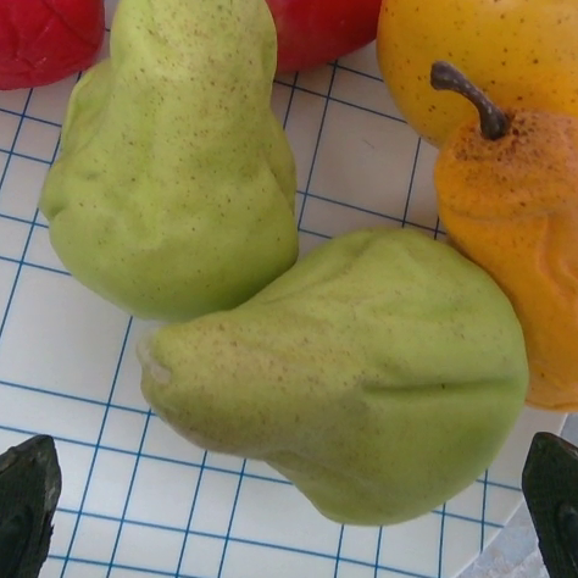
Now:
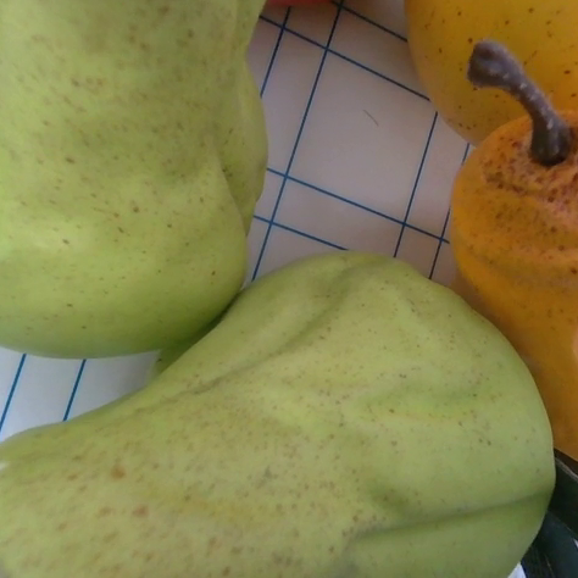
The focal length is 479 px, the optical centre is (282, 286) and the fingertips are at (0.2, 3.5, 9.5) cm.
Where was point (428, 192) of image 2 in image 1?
[419, 197]
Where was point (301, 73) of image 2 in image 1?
[311, 117]
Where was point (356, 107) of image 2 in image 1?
[355, 137]
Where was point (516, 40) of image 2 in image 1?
[457, 63]
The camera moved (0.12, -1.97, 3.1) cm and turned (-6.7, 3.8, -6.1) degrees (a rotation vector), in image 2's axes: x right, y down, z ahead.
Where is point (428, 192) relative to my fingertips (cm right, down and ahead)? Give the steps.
Same point in image 1: (419, 197)
Lens distortion: small
With the camera's turn undone = (419, 197) rotated by (6.7, -3.8, 6.1) degrees = (400, 153)
Disparity in y = 153 - 192 = -39 px
Pixels from centre = 153 - 286 = -133 px
Depth = (focal length · move down - pixels from centre · move ahead) / disparity = (479 · (-1.97) - (-133) · 3.1) / (-39) = (-943.63 - (-412.3)) / (-39) = -531.33 / (-39) = 13.6 cm
Right of the camera = (x - centre x) · depth / focal length = (428 - 282) · 13.6 / 479 = 4.1 cm
Down from the camera = (y - centre y) · depth / focal length = (192 - 286) · 13.6 / 479 = -2.7 cm
Offset = (right, down, depth) - fingertips = (4.1, -2.7, 13.6) - (0.2, 3.5, 9.5) = (3.9, -6.2, 4.1) cm
Between the fingers? no
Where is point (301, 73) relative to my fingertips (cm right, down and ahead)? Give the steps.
Same point in image 1: (311, 117)
Lens distortion: small
With the camera's turn undone = (311, 117) rotated by (6.7, -3.8, 6.1) degrees = (302, 54)
Disparity in y = 54 - 73 = -19 px
Pixels from centre = 54 - 286 = -232 px
Depth = (focal length · move down - pixels from centre · move ahead) / disparity = (479 · (-1.97) - (-232) · 3.1) / (-19) = (-943.63 - (-719.2)) / (-19) = -224.43 / (-19) = 11.8 cm
Right of the camera = (x - centre x) · depth / focal length = (301 - 282) · 11.8 / 479 = 0.5 cm
Down from the camera = (y - centre y) · depth / focal length = (73 - 286) · 11.8 / 479 = -5.2 cm
Offset = (right, down, depth) - fingertips = (0.5, -5.2, 11.8) - (0.2, 3.5, 9.5) = (0.3, -8.7, 2.3) cm
Between the fingers? no
